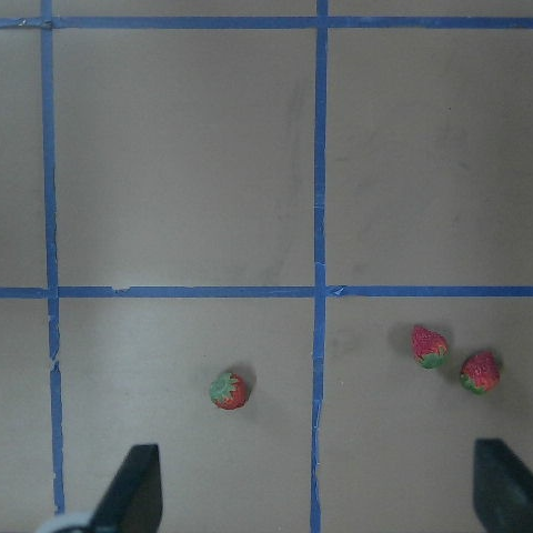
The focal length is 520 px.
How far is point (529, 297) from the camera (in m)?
0.467
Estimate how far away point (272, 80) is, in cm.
44.8
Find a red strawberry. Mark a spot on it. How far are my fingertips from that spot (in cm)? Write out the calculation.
Where the fingertips would meet: pixel (313, 453), depth ≈ 16.0 cm
Red strawberry: pixel (430, 344), depth ≈ 44.5 cm
Forward = object depth - fingertip depth = 44.5 - 16.0 = 28.5 cm
Right of the fingertips ≈ 12.2 cm
Down from the fingertips ≈ 0.8 cm
Distance = √(forward² + right² + down²) = √(28.5² + 12.2² + 0.8²) = 31.0 cm
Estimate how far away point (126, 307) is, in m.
0.467
